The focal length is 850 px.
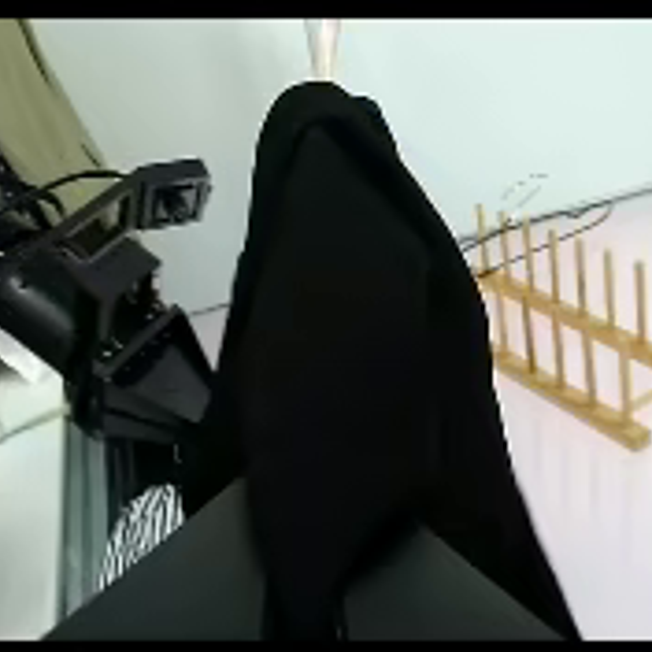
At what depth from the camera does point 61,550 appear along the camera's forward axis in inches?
29.43

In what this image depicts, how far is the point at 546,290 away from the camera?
1.029m

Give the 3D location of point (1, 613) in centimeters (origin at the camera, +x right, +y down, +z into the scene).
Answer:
(-26.8, 23.8, 68.5)

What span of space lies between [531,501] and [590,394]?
0.158 m

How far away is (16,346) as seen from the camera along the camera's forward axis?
100.7 centimetres

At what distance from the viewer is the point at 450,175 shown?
119.9 centimetres

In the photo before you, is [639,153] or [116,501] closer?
[116,501]

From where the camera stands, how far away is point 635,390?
2.726 ft

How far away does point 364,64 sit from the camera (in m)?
1.112

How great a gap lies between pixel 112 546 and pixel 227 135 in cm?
58.2

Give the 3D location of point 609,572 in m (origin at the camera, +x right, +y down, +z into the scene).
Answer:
(0.209, 0.182, 0.628)

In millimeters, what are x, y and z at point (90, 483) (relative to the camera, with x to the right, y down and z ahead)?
(-235, 157, 833)

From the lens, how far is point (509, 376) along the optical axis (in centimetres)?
88.7

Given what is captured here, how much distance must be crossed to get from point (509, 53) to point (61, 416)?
739 millimetres

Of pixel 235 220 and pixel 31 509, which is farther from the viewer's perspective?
pixel 235 220

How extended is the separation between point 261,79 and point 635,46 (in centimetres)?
51.3

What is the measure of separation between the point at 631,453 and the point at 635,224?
51.6 centimetres

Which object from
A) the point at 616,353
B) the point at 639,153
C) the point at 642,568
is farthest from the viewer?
the point at 639,153

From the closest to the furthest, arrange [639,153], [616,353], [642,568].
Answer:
[642,568], [616,353], [639,153]

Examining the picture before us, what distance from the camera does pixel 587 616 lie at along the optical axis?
59.3cm

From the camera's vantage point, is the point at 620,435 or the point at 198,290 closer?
the point at 620,435

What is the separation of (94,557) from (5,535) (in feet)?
0.355

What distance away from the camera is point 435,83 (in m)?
1.143
